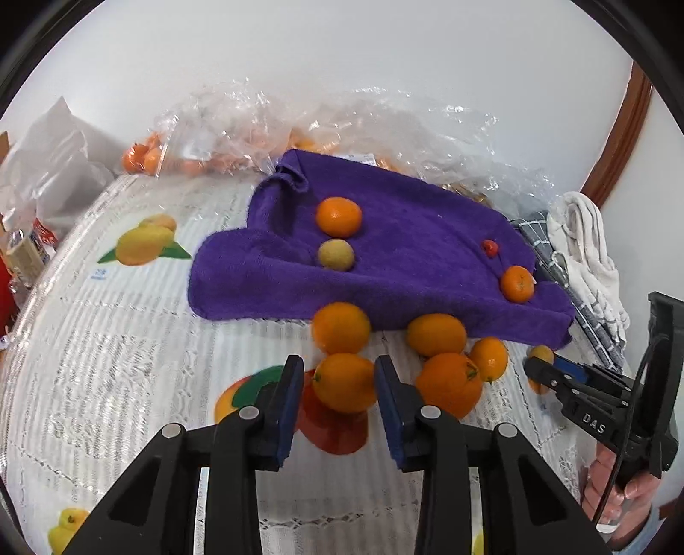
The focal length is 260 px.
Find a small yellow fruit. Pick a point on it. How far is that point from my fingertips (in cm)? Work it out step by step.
Where the fingertips would meet: pixel (338, 364), depth ~ 13.1 cm
Small yellow fruit: pixel (336, 253), depth ~ 18.6 cm
Ahead = object depth - fingertip depth = 18.6 - 13.1 = 5.5 cm
Right of the fingertips ~ -0.1 cm
Down from the fingertips ~ -6.5 cm
Distance = sqrt(ahead**2 + right**2 + down**2) = sqrt(5.5**2 + (-0.1)**2 + (-6.5)**2) = 8.5 cm
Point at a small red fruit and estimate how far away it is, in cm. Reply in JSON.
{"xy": [490, 247], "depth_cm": 27.9}
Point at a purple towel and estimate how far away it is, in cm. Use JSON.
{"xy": [421, 261], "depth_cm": 24.1}
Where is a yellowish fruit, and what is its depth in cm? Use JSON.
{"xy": [431, 334], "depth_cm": 15.9}
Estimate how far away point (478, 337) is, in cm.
19.7
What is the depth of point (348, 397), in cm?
11.6
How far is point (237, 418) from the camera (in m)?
0.07
